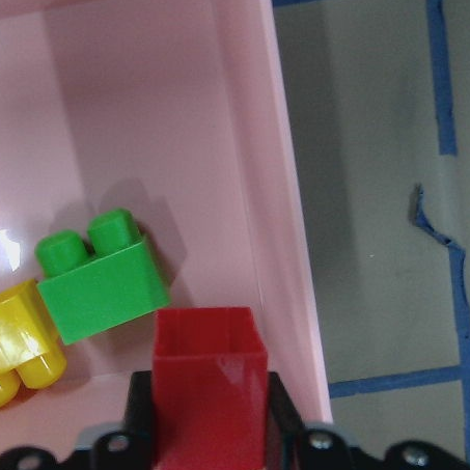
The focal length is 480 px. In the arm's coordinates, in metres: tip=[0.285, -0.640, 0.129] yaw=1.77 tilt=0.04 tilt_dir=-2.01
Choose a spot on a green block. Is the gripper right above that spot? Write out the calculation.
Green block: pixel (94, 292)
Spot straight below the gripper: (204, 400)
Gap right in the picture ≈ -0.055 m
Gap up in the picture ≈ 0.014 m
Picture right, in the arm's axes = (cos(yaw), sin(yaw)) = (cos(1.77), sin(1.77)) = (-0.198, 0.980)
Picture up, in the arm's axes = (-sin(yaw), cos(yaw)) = (-0.980, -0.198)
Move = gap right * picture right + gap up * picture up = -0.055 * (-0.198, 0.980) + 0.014 * (-0.980, -0.198) = (-0.003, -0.057) m
Goal = tip + move = (0.285, -0.640) + (-0.003, -0.057) = (0.282, -0.697) m
Length of the move = sqrt((-0.003)^2 + (-0.057)^2) = 0.057 m
Lined up (within 0.02 m)? 0.057 >= 0.02, so no
